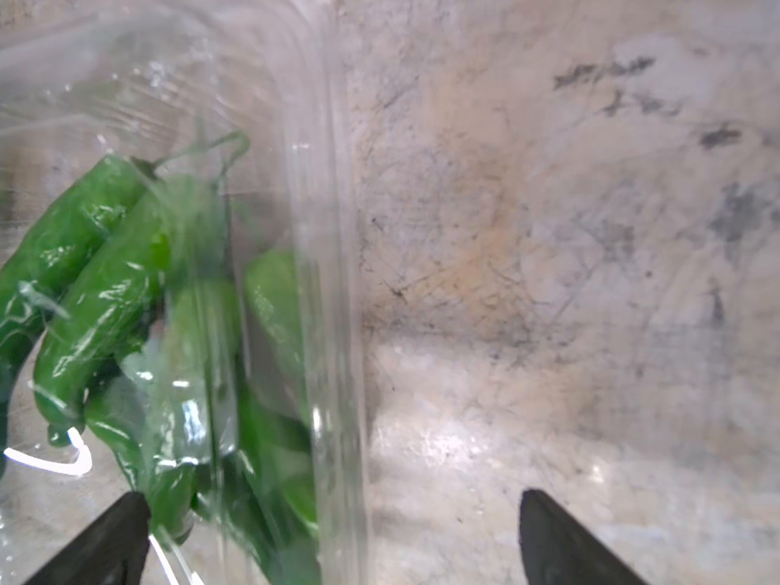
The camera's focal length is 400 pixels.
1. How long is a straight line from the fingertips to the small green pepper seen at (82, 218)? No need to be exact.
Distance from the claw tips to the small green pepper seen at (82, 218) is estimated at 11 cm.
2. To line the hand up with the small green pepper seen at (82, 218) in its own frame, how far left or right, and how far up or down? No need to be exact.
To center the small green pepper seen at (82, 218) on the tool axis, the gripper moves 7 cm left and 5 cm up.
